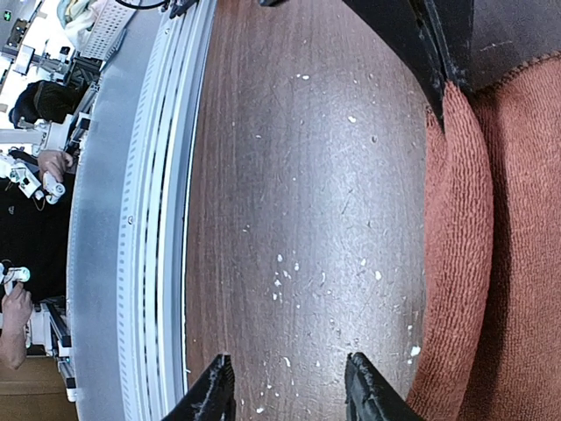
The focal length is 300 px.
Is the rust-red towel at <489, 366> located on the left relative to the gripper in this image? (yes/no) no
